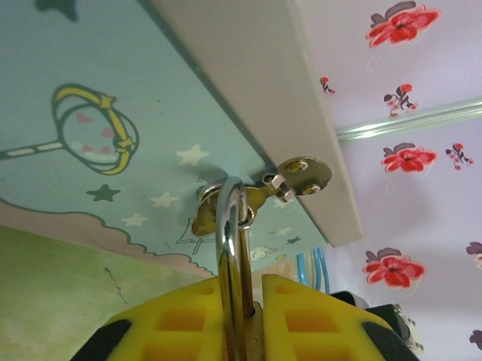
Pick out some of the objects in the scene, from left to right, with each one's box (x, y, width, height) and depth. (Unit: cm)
1. blue cable: [297, 253, 11, 33], 42.9 cm
2. blue cable: [316, 247, 15, 47], 56.3 cm

